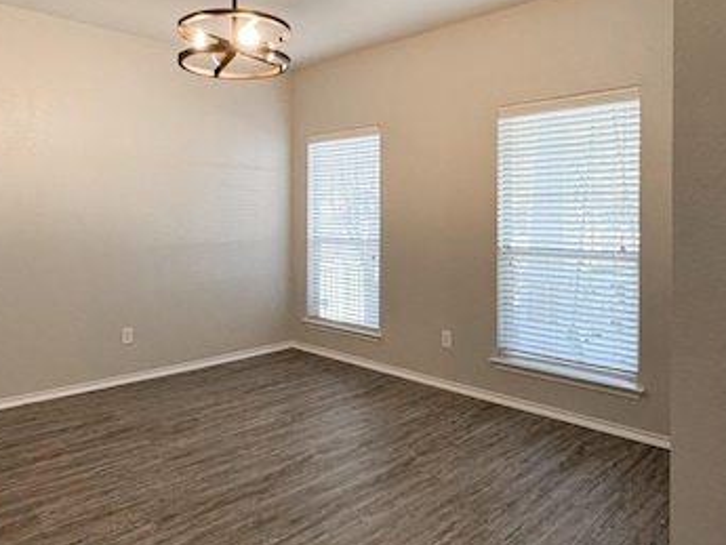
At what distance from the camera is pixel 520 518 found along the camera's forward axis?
2.57 metres

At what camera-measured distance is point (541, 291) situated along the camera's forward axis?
3.95m

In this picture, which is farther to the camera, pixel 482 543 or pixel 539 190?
pixel 539 190

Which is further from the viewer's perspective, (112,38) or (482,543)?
(112,38)

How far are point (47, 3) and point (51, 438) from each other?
287 cm

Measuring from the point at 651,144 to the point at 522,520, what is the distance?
7.34 feet

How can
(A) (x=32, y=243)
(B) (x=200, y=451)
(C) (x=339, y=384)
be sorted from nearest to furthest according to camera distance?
(B) (x=200, y=451) → (A) (x=32, y=243) → (C) (x=339, y=384)

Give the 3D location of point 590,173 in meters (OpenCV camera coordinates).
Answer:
(1.41, -0.64, 3.69)

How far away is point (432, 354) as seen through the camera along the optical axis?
453cm

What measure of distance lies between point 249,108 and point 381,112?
1.28 meters

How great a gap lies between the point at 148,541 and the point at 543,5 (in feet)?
12.6

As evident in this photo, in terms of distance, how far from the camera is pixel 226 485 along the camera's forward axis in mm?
2746

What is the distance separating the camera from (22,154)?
368 centimetres

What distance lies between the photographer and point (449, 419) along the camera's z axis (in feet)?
12.4

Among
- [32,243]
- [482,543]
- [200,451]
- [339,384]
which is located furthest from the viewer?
[339,384]

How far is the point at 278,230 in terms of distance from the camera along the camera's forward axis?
5.45 m

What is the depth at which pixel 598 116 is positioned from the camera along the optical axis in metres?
3.62

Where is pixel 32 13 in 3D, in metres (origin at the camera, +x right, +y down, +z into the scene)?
(-2.36, -1.84, 3.67)

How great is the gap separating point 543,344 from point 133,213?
128 inches

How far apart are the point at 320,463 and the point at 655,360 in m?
2.05

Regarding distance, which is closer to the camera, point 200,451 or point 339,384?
point 200,451

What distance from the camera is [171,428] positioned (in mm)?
3449

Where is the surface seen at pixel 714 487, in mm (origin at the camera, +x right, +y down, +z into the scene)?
(937, 579, 1643)
